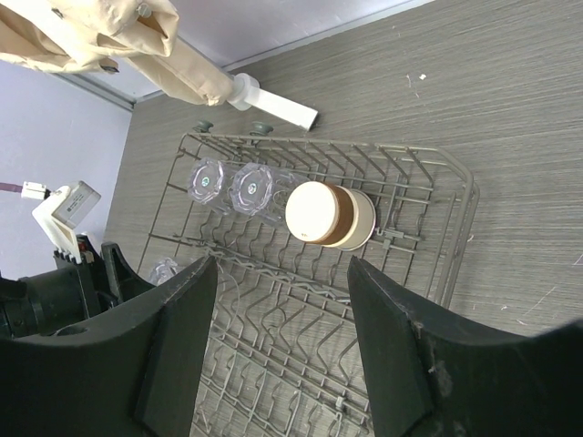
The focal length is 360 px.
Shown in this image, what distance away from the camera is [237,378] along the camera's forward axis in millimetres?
504

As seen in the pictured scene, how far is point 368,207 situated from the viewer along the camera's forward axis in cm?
41.5

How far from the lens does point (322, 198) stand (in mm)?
370

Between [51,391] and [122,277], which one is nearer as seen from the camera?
[51,391]

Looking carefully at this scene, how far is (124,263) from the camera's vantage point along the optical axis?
336mm

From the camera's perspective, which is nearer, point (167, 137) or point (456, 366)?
point (456, 366)

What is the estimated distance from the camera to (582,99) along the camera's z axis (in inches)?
13.16

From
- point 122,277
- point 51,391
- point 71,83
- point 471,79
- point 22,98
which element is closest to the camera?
point 51,391

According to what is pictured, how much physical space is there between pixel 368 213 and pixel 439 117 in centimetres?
13.9

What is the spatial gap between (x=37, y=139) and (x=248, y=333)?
0.65 metres

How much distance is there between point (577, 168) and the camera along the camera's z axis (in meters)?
0.33

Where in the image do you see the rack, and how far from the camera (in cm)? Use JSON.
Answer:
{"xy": [460, 218], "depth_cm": 33.2}

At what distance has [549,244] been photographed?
1.066ft

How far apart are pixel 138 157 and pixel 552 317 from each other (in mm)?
793

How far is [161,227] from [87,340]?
0.67 m

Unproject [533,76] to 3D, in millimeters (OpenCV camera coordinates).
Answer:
(253, -151, 363)

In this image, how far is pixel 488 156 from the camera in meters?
0.37

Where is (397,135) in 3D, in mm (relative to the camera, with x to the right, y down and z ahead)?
(137, -108, 440)
